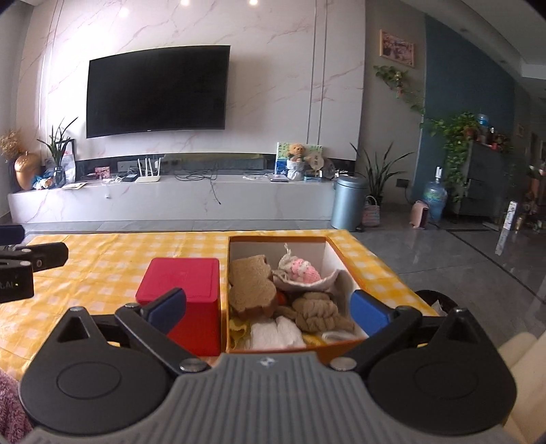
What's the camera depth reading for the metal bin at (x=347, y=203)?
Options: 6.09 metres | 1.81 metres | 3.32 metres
1.81 metres
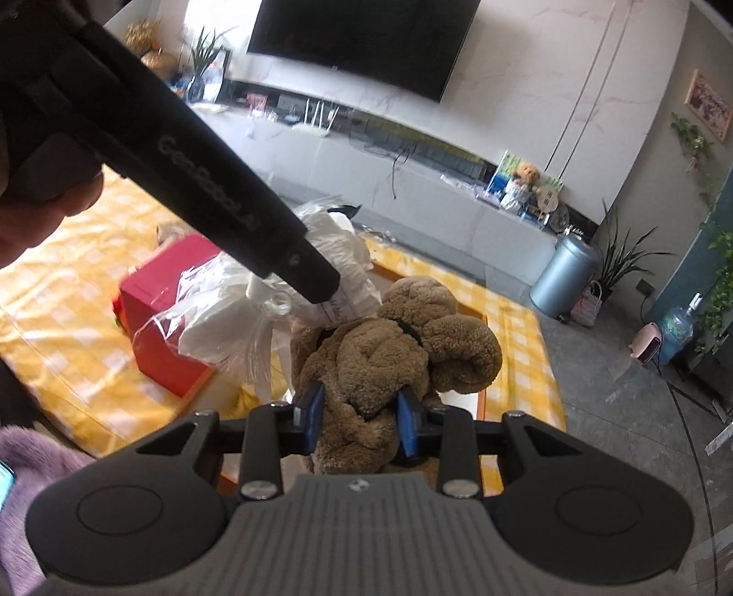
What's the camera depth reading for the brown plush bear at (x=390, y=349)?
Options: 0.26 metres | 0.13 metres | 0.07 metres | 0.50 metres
0.13 metres
